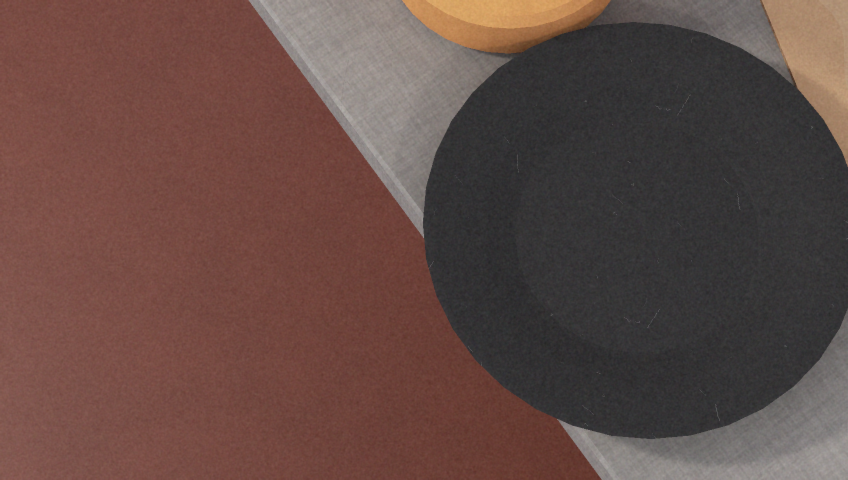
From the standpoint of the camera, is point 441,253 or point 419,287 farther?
point 419,287

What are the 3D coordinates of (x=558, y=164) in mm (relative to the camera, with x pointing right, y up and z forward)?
(60, 34, 737)

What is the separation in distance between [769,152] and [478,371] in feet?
2.778

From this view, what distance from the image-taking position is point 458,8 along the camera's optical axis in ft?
2.386

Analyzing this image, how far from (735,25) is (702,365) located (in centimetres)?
16.5

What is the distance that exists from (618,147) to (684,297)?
0.244 ft

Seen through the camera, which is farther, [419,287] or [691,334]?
[419,287]

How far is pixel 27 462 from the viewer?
1533 mm

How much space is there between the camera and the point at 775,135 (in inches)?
28.74

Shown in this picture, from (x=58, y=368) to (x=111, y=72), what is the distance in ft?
0.999

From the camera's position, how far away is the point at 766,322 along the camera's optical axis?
708 mm

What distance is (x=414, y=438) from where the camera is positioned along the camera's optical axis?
1.537 meters

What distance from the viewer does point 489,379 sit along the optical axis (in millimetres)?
1553

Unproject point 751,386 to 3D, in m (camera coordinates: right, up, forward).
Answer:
(0.137, -0.061, 0.692)

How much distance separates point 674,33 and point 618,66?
0.094 feet

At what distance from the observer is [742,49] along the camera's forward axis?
73.4cm

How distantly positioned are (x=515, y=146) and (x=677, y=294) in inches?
3.81

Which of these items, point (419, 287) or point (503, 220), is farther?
point (419, 287)

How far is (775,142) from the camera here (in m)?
0.730

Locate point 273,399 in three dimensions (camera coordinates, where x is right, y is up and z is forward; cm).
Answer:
(-14.1, -15.0, 154.9)

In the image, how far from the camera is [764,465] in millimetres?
700
